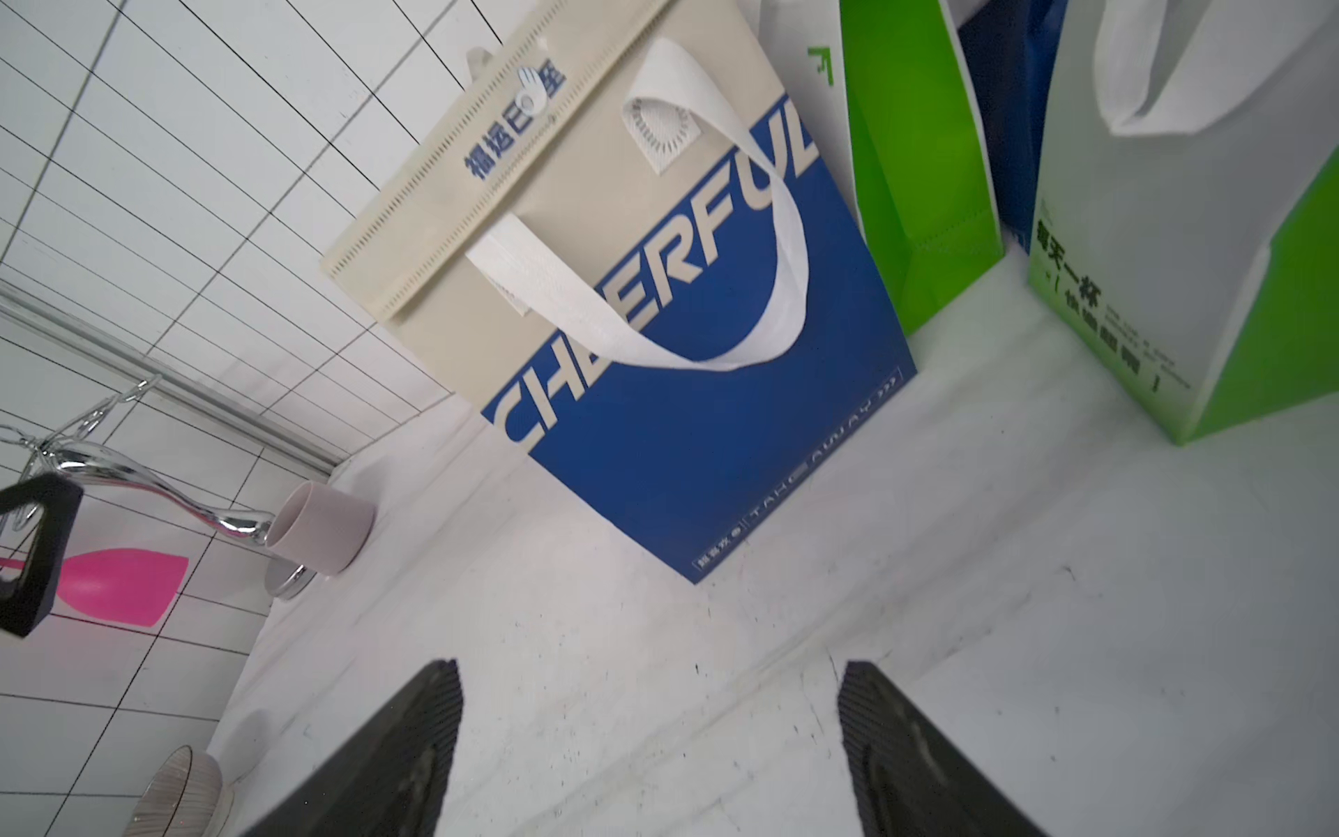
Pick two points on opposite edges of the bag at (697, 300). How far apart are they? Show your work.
Physical span ≈ 26.7 cm
Opposite edges: (474, 84), (842, 440)
Span in the image = √((842 − 474)² + (440 − 84)²) = 512 px
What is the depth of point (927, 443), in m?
0.28
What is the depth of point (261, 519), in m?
0.68
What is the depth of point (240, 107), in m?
0.47
